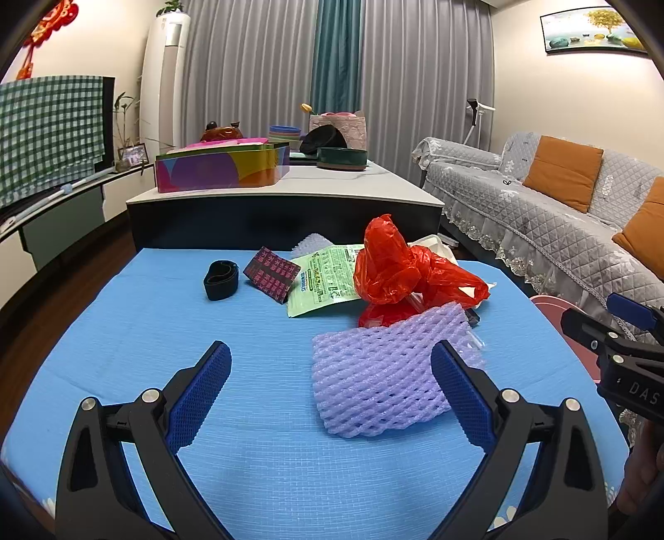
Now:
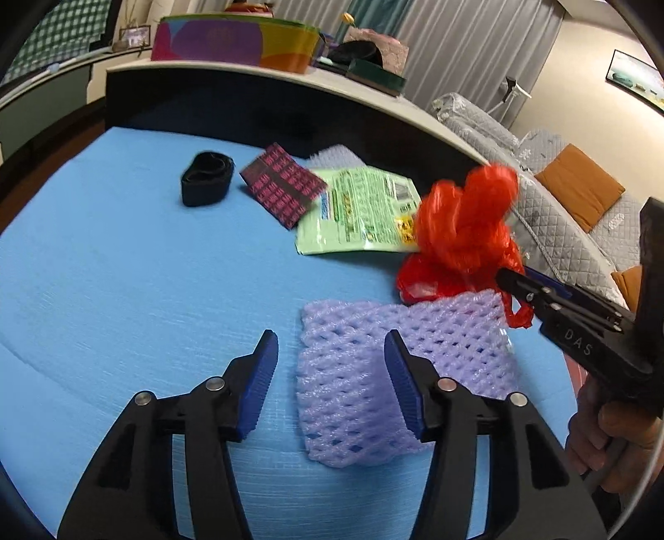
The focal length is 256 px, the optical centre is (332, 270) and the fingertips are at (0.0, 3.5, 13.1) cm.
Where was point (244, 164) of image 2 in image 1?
[244, 264]
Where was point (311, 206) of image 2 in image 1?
[294, 284]
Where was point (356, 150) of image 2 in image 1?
[327, 233]
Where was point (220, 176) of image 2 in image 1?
[230, 276]
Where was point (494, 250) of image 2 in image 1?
[410, 277]
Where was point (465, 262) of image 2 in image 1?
[392, 294]
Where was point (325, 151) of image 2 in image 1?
[303, 241]
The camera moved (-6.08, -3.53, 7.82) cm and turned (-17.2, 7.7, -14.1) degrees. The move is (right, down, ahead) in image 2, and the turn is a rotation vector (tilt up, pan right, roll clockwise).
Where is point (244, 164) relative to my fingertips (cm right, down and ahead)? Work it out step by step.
Same point in image 1: (244, 264)
Lens distortion: too large to triangulate
Estimated depth: about 24.8 cm
Right of the camera: about -9.5 cm
Down from the camera: about -11.5 cm
From the fingertips = (right, down, depth) - fingertips = (-9.5, -11.5, 24.8) - (0.0, 3.5, 13.1) = (-9.5, -15.0, 11.7) cm
Between the fingers? no
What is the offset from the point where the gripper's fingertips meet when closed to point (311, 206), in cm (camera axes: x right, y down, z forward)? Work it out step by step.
Same point in image 1: (294, 284)
Lens distortion: small
With the camera's turn undone = (294, 284) rotated by (17.2, -7.7, 14.1) degrees = (263, 191)
Parallax in x = 263 - 311 = -48 px
Pixels from centre = 263 - 332 = -69 px
Depth = (focal length * move right - pixels from centre * move ahead) / parallax = (256 * (-6.08) - (-69) * 7.82) / (-48) = (-1556.48 - (-539.58)) / (-48) = -1016.9 / (-48) = 21.2 cm
Right of the camera: about -1.7 cm
Down from the camera: about -5.5 cm
From the fingertips = (right, down, depth) - fingertips = (-1.7, -5.5, 21.2) - (0.0, 3.5, 13.1) = (-1.7, -9.0, 8.1) cm
Between the fingers? no
